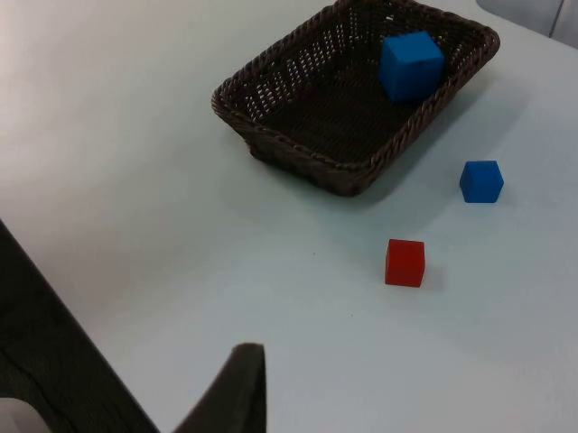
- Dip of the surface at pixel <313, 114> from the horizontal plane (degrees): 0°
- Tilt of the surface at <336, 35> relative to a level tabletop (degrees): 74°
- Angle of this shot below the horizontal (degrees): 47°
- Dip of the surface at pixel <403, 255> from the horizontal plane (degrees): 12°
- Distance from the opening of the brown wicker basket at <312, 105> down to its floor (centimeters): 5.7 centimeters
